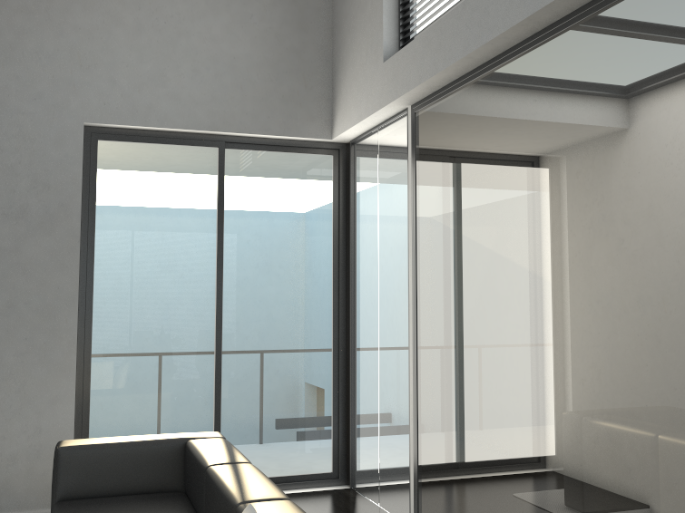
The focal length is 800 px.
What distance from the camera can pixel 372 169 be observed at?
592cm

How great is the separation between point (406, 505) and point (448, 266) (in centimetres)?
165

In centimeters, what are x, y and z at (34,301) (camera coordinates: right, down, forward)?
(-211, 31, 561)

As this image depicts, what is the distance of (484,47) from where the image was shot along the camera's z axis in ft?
13.1

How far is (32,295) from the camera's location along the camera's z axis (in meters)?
5.61

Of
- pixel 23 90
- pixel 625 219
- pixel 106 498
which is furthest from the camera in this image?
pixel 23 90

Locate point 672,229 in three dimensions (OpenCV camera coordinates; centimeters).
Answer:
(119, -10, 287)

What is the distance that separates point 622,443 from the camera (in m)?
3.13

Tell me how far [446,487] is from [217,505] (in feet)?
5.35

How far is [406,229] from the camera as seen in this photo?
17.3ft

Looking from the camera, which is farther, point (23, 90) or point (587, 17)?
point (23, 90)

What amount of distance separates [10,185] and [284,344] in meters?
2.28

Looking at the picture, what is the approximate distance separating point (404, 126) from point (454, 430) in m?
2.03

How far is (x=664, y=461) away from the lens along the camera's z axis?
2.91m

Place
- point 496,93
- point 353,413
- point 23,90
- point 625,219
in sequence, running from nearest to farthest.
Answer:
point 625,219 → point 496,93 → point 23,90 → point 353,413

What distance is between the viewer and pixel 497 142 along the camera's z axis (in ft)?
13.5

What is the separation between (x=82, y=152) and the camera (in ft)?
18.9

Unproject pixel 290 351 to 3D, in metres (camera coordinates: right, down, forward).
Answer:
(-0.40, 0.73, 6.28)

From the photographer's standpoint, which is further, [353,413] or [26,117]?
[353,413]

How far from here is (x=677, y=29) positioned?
285 centimetres

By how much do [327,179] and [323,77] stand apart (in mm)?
806

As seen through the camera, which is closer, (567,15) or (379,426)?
(567,15)

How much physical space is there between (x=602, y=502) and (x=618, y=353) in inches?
24.2
